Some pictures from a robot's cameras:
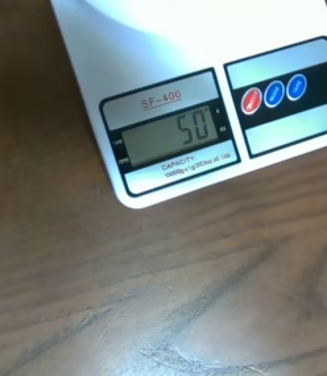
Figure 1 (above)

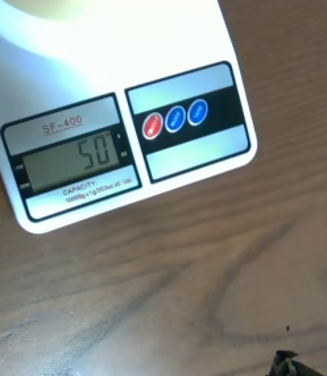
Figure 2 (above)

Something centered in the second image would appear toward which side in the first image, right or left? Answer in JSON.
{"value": "right"}
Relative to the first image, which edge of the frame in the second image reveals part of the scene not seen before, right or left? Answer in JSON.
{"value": "right"}
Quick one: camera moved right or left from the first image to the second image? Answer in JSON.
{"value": "right"}
